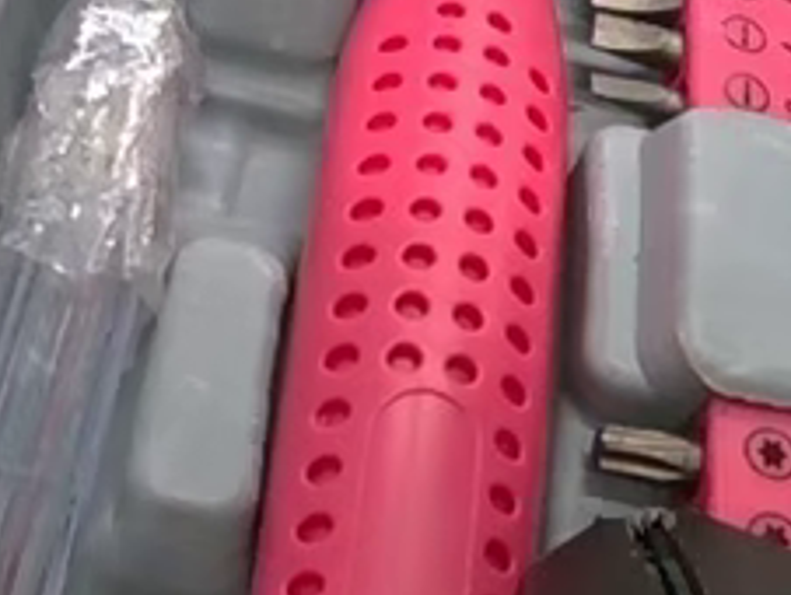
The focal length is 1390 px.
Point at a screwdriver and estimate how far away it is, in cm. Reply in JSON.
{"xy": [418, 369], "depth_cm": 10.1}
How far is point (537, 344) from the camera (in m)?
0.107
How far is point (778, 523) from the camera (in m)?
0.103
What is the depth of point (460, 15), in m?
0.119
